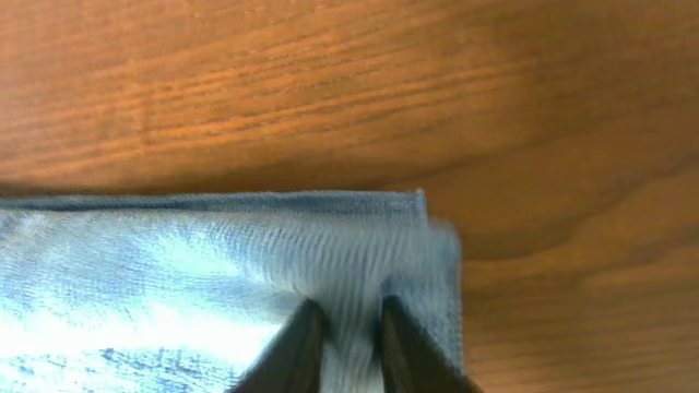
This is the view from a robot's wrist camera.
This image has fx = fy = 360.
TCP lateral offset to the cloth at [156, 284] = Left: 2.8 in.
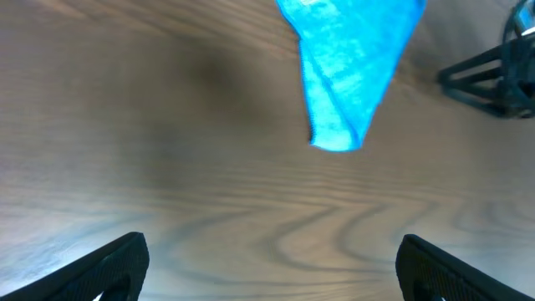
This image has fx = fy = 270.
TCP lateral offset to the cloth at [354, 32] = Right: 4.8 in.
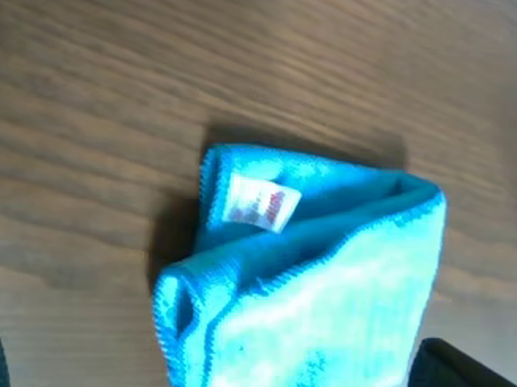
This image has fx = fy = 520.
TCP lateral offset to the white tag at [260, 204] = Right: 1.0 in.
